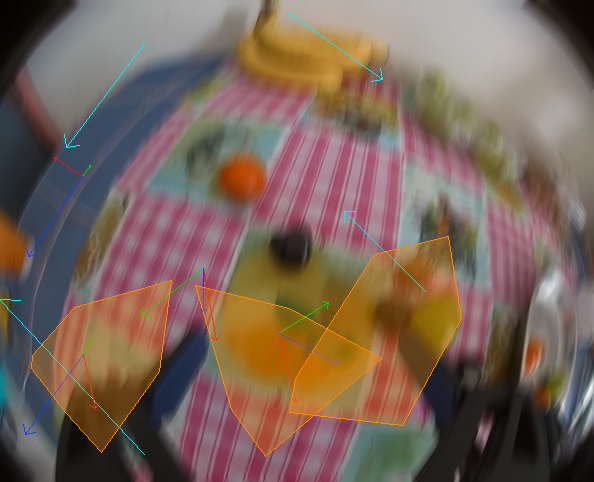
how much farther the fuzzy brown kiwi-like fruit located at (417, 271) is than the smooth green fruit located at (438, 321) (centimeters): 2.4
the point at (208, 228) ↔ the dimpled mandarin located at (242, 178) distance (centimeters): 5.0
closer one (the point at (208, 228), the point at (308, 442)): point at (308, 442)
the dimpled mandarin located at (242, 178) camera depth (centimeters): 16.0
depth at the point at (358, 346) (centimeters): 15.6
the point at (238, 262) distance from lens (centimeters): 16.9
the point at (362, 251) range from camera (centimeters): 18.0
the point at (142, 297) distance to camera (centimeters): 15.2
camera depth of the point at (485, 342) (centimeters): 16.2
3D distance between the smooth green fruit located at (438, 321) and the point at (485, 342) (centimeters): 10.3
